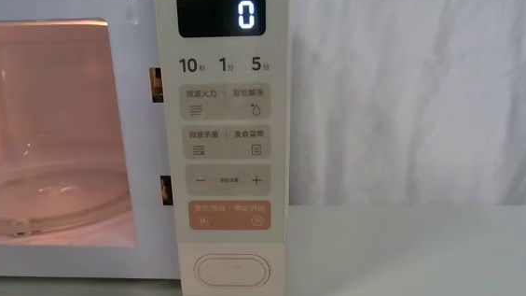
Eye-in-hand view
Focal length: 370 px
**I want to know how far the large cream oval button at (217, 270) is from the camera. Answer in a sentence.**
From the lens, the large cream oval button at (217, 270) is about 28.1 cm away.

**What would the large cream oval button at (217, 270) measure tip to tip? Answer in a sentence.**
In real life, the large cream oval button at (217, 270) is about 5.7 cm long.

